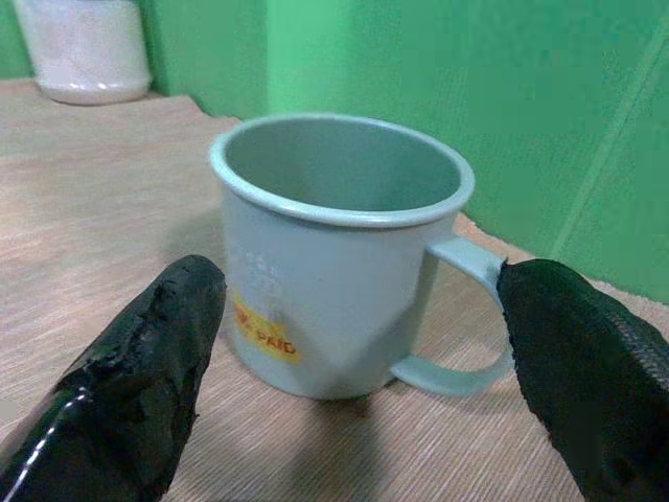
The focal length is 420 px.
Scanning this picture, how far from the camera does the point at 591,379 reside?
67 millimetres

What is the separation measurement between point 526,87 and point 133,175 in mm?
248

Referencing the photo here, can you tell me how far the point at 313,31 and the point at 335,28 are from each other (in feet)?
0.070

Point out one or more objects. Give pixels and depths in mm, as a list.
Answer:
- handle [460,327]: 182 mm

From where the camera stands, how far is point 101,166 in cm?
29.6

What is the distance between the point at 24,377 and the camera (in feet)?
0.482

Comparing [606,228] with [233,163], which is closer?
[233,163]

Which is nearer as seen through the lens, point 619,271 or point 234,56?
point 619,271

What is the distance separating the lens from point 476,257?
11.6 cm

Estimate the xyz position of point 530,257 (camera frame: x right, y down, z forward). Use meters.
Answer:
(0.109, 0.007, 0.233)

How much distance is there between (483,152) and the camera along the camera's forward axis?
0.771 feet

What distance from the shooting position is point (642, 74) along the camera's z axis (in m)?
0.176

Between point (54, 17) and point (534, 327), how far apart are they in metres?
0.467

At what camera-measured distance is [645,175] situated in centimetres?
18.7

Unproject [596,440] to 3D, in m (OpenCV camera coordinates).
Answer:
(0.042, 0.031, 0.066)

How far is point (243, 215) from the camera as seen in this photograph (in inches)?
4.68

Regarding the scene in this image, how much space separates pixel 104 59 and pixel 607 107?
1.378ft

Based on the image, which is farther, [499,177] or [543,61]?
[499,177]
